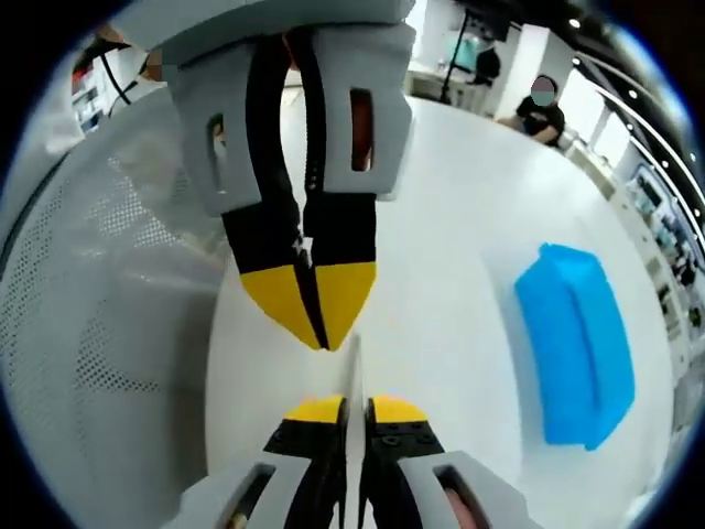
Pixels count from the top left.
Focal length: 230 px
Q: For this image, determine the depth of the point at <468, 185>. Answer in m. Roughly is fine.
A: Close to 0.26 metres.
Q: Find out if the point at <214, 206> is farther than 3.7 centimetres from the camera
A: yes
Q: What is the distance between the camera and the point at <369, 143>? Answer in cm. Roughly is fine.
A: Roughly 6 centimetres from the viewpoint.
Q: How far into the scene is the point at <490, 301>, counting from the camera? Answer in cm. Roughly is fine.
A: Roughly 17 centimetres from the viewpoint.
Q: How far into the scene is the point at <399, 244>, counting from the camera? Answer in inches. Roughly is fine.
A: About 8 inches.
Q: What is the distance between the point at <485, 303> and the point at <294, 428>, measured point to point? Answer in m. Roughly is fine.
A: About 0.17 metres.
